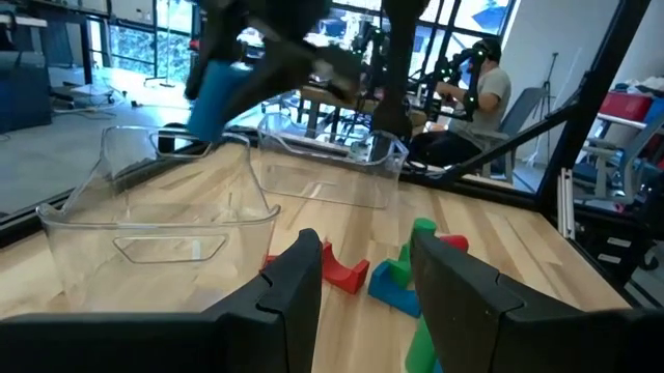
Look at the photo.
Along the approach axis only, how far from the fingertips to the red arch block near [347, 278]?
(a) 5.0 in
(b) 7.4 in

b

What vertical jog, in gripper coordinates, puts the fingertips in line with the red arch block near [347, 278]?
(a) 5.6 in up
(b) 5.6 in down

b

